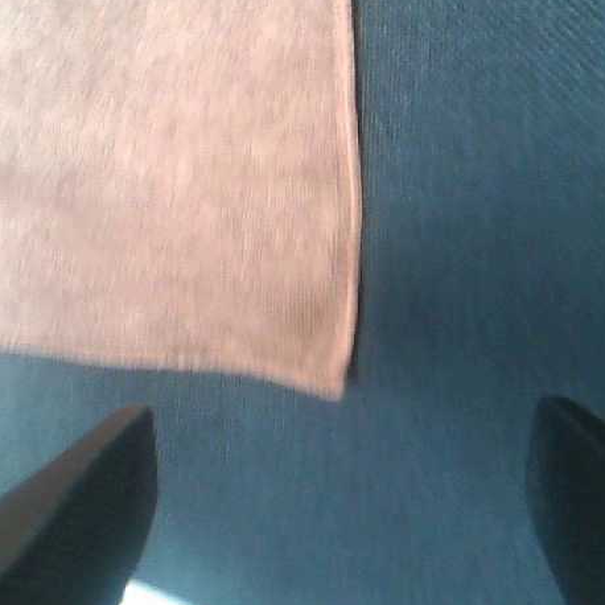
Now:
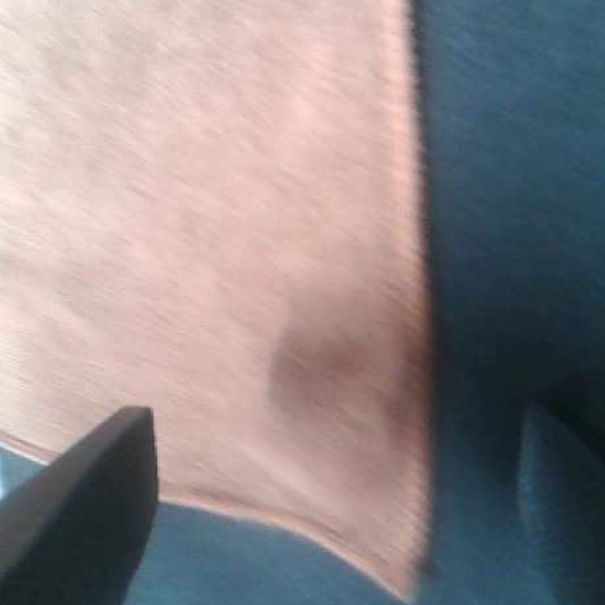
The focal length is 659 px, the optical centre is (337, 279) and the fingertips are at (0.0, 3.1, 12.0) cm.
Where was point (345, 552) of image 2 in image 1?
[290, 376]
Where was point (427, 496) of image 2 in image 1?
[354, 318]
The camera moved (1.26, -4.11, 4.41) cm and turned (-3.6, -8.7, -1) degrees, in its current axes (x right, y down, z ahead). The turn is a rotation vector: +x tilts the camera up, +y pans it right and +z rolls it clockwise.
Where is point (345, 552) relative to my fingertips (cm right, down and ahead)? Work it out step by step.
Same point in image 1: (290, 376)
Lens distortion: small
Without the rotation = (290, 376) rotated by (3.6, 8.7, 1) degrees = (389, 334)
Disparity in y = 334 − 552 = -218 px
Pixels from centre = 334 − 279 = 55 px
Depth = (focal length × move down − pixels from centre × move ahead) / disparity = (659 × (-4.11) − 55 × 4.41) / (-218) = (-2708.49 − 242.55) / (-218) = -2951.04 / (-218) = 13.5 cm
Right of the camera = (x − centre x) × depth / focal length = (345 − 337) × 13.5 / 659 = 0.2 cm
Down from the camera = (y − centre y) × depth / focal length = (552 − 279) × 13.5 / 659 = 5.6 cm
From the fingertips = (right, down, depth) − fingertips = (0.2, 5.6, 13.5) − (0.0, 3.1, 12.0) = (0.2, 2.5, 1.5) cm
Between the fingers? no
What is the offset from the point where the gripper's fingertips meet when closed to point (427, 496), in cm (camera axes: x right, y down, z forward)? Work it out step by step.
Same point in image 1: (354, 318)
Lens distortion: small
Without the rotation = (354, 318) rotated by (3.6, 8.7, 1) degrees = (455, 278)
Disparity in y = 278 − 496 = -218 px
Pixels from centre = 278 − 279 = -1 px
Depth = (focal length × move down − pixels from centre × move ahead) / disparity = (659 × (-4.11) − (-1) × 4.41) / (-218) = (-2708.49 − (-4.41)) / (-218) = -2704.08 / (-218) = 12.4 cm
Right of the camera = (x − centre x) × depth / focal length = (427 − 337) × 12.4 / 659 = 1.7 cm
Down from the camera = (y − centre y) × depth / focal length = (496 − 279) × 12.4 / 659 = 4.1 cm
From the fingertips = (right, down, depth) − fingertips = (1.7, 4.1, 12.4) − (0.0, 3.1, 12.0) = (1.7, 1.0, 0.4) cm
Between the fingers? yes
